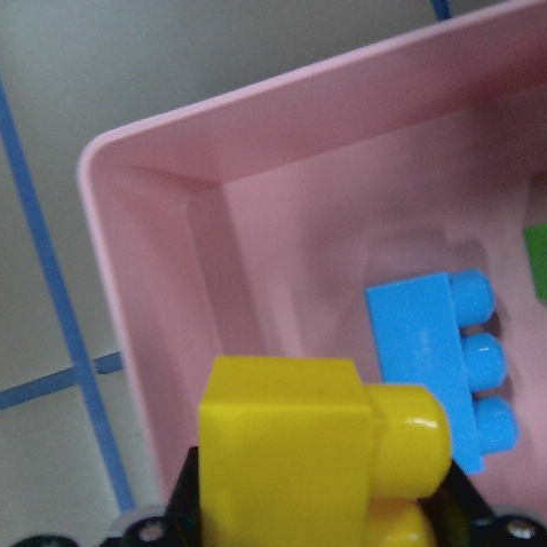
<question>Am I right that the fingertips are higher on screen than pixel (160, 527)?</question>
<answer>Yes</answer>
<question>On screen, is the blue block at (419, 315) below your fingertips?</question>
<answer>No</answer>
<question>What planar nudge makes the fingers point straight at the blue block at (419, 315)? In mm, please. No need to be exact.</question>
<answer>Right by 53 mm, up by 30 mm</answer>
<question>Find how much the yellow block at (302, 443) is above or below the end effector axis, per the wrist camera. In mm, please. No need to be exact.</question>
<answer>Up by 20 mm</answer>
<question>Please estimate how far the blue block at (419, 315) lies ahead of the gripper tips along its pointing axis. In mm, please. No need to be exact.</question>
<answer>92 mm</answer>
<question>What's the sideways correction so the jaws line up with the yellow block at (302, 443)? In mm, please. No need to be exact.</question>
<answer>Left by 7 mm</answer>
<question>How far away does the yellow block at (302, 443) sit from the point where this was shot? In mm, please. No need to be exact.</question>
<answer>130 mm</answer>
